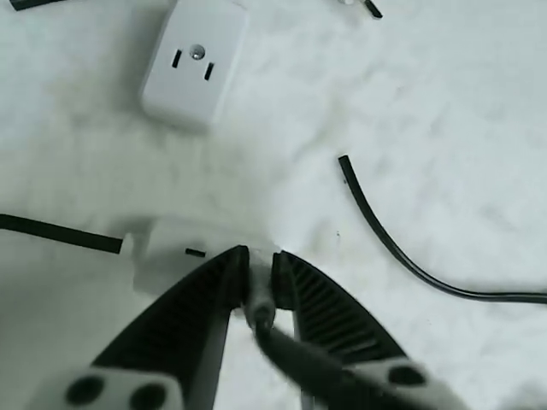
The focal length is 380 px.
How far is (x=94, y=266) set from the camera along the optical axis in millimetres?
135

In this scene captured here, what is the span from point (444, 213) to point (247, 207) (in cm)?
8.1

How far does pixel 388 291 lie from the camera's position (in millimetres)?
153

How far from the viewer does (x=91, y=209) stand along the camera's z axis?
13.6cm

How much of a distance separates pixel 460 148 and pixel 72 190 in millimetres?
150

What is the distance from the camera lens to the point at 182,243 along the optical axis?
140 mm

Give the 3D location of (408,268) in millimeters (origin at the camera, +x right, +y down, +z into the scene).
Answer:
(51, 25, 154)

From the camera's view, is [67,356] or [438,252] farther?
[438,252]

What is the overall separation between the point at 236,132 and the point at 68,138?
0.058 m

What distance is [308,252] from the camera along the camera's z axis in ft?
0.486

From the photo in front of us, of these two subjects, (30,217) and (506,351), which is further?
(506,351)

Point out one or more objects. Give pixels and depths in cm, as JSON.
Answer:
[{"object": "cabled socket", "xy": [163, 257], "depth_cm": 13.9}]

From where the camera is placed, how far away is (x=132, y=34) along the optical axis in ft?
0.445

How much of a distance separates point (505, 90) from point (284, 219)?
0.108m

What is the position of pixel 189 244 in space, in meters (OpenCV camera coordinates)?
(-0.034, 0.014, 0.140)

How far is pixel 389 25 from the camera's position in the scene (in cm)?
15.4

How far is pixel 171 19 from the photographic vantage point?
0.136 meters
